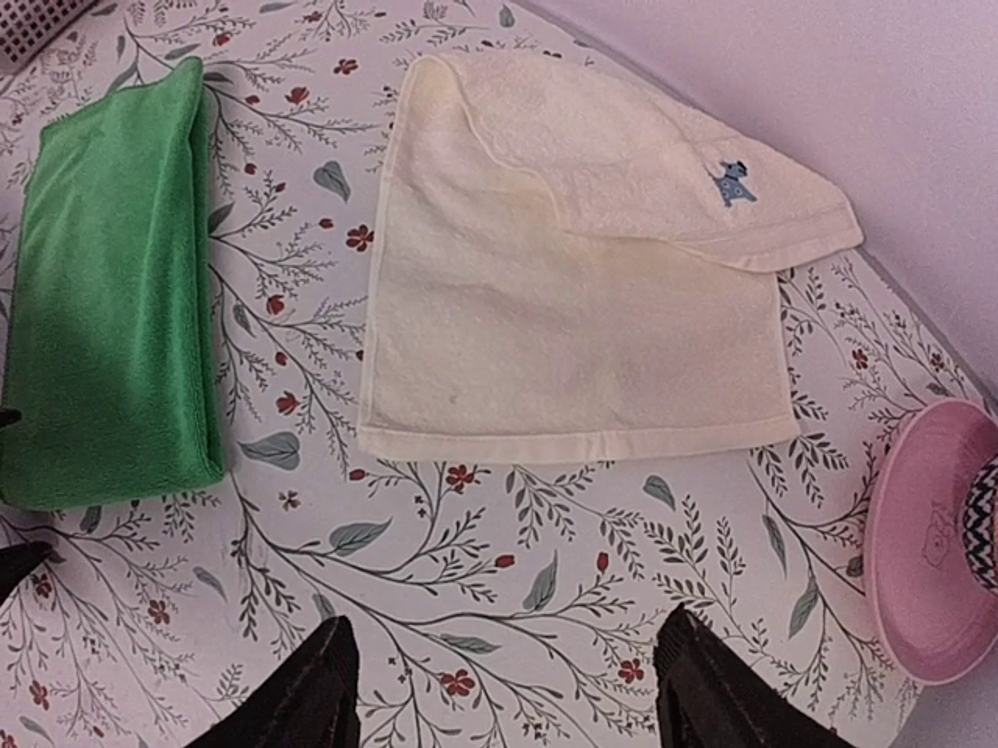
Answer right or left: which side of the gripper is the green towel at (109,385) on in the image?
Left
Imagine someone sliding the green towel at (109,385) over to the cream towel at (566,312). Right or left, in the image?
Right
